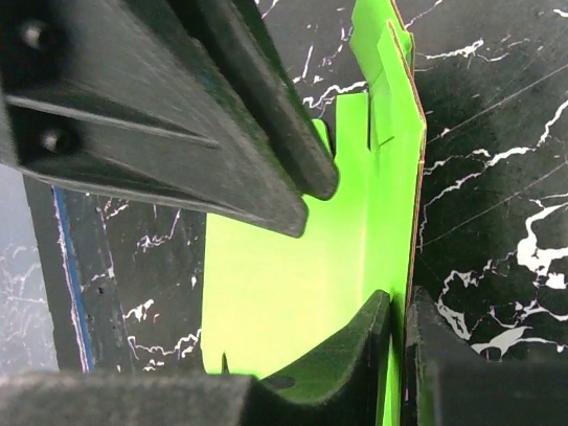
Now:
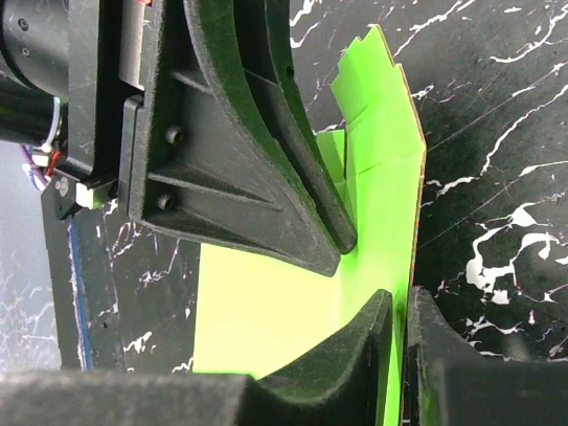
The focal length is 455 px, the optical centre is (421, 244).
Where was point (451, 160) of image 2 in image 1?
[503, 128]
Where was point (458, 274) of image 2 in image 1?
[508, 254]
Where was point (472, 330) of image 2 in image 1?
[521, 314]
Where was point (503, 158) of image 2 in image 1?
[565, 128]
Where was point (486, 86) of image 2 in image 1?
[548, 44]
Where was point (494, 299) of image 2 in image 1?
[548, 283]
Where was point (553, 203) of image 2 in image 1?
out of view
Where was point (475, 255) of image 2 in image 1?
[528, 235]
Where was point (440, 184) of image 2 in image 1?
[489, 154]
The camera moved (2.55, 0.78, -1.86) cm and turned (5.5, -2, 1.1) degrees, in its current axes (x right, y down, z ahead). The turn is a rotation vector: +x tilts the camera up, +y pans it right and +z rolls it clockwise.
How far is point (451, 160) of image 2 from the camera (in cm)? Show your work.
In image 1: (503, 128)
Lens distortion: small
With the camera's turn undone = (503, 128) rotated by (-5.5, 2, -1.1) degrees = (516, 171)
Shift in x = 516 - 451 = 65 px
Pixels from centre = 516 - 421 = 95 px
Depth = (focal length * move right - pixels from centre * move ahead) / shift = (455 * 2.55 - 95 * (-1.86)) / 65 = (1160.25 - (-176.7)) / 65 = 1336.95 / 65 = 20.6 cm
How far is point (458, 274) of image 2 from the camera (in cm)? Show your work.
In image 1: (508, 254)
Lens distortion: small
With the camera's turn undone = (508, 254) rotated by (-5.5, 2, -1.1) degrees = (526, 296)
Shift in x = 526 - 458 = 68 px
Pixels from centre = 526 - 421 = 105 px
Depth = (focal length * move right - pixels from centre * move ahead) / shift = (455 * 2.55 - 105 * (-1.86)) / 68 = (1160.25 - (-195.3)) / 68 = 1355.55 / 68 = 19.9 cm
